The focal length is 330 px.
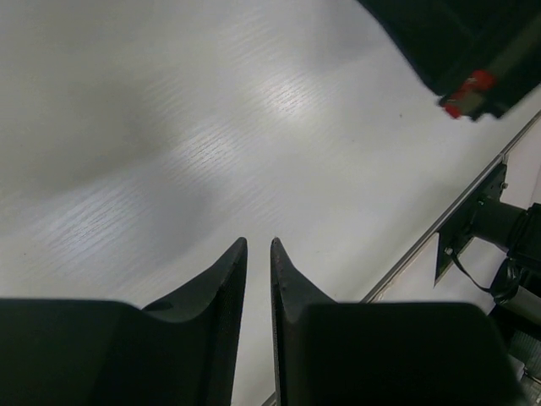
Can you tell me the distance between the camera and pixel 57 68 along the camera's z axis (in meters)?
0.137

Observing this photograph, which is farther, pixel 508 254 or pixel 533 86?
pixel 508 254

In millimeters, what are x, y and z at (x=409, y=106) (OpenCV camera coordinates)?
(131, -93, 311)

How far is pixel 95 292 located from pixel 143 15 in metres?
0.143

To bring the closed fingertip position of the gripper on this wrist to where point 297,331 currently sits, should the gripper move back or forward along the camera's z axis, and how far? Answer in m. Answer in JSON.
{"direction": "back", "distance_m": 0.108}

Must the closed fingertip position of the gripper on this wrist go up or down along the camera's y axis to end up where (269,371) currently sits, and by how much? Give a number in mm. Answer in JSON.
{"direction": "down", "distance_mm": 144}

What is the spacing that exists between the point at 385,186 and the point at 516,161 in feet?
1.274

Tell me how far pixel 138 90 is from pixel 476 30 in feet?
0.481

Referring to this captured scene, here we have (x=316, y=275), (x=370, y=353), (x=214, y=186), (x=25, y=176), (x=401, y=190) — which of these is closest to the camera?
(x=370, y=353)

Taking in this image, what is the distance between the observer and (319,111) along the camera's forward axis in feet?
0.787

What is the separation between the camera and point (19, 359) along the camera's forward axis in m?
0.031

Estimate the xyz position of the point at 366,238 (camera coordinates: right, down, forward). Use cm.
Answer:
(10.0, 3.3, 34.7)

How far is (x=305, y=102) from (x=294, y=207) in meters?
0.079

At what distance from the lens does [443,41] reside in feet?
0.441

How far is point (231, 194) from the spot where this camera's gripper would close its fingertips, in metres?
0.074

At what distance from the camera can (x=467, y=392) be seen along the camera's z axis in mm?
29

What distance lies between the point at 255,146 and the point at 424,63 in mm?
109

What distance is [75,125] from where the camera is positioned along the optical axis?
148 mm

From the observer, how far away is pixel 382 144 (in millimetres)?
305

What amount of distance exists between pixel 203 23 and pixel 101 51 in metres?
0.052

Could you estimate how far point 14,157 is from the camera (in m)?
0.138

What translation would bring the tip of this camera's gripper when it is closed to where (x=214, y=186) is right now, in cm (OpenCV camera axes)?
(-2.9, -2.9, 5.7)

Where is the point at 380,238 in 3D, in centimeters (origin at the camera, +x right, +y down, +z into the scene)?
(12.2, 3.5, 36.8)

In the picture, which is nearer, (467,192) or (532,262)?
(532,262)

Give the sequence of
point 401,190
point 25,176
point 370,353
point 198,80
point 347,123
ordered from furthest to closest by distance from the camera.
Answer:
point 401,190 > point 347,123 > point 198,80 > point 25,176 > point 370,353

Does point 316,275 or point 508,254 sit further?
point 508,254

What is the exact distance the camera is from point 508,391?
0.095ft
